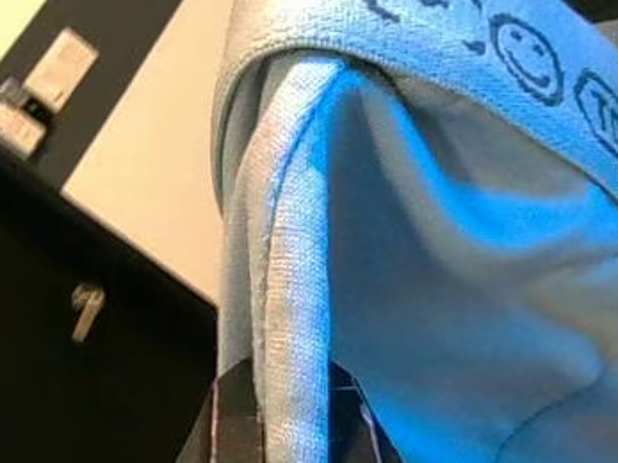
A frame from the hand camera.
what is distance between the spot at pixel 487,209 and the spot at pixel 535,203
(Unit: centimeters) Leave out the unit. 0.9
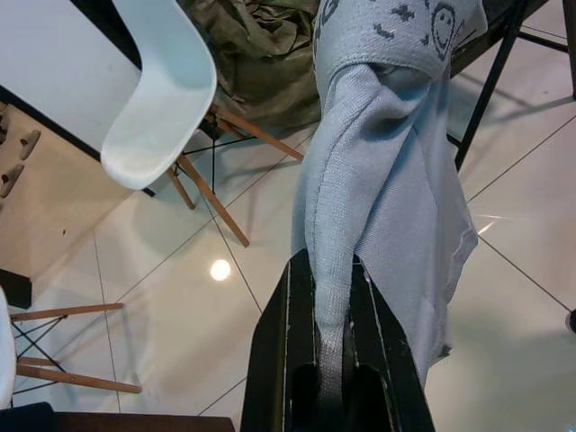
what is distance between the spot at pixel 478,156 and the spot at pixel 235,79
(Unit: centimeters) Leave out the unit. 72.7
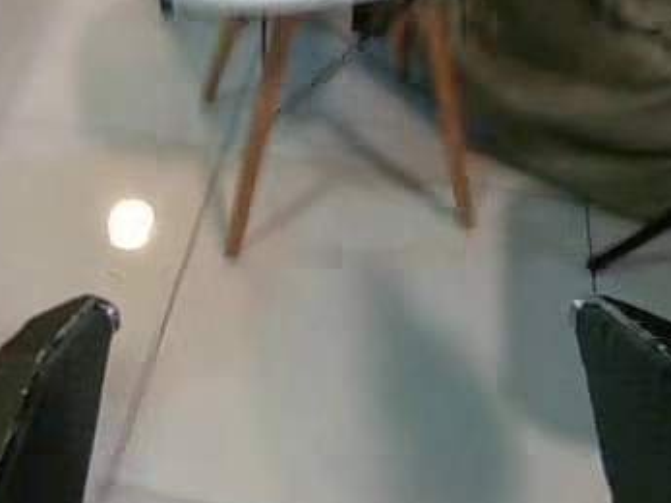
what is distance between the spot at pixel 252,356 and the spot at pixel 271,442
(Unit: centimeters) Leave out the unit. 10.8
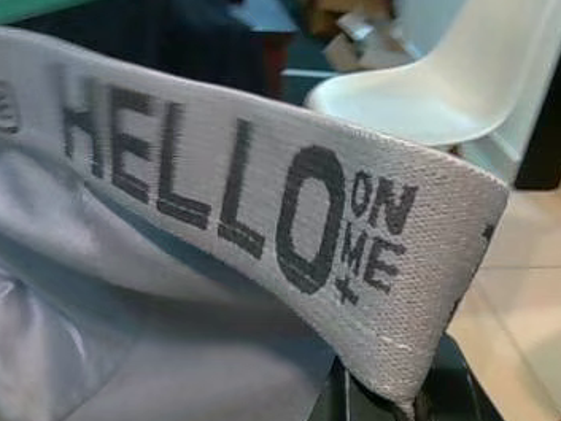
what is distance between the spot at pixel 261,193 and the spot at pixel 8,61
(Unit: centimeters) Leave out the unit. 7.2
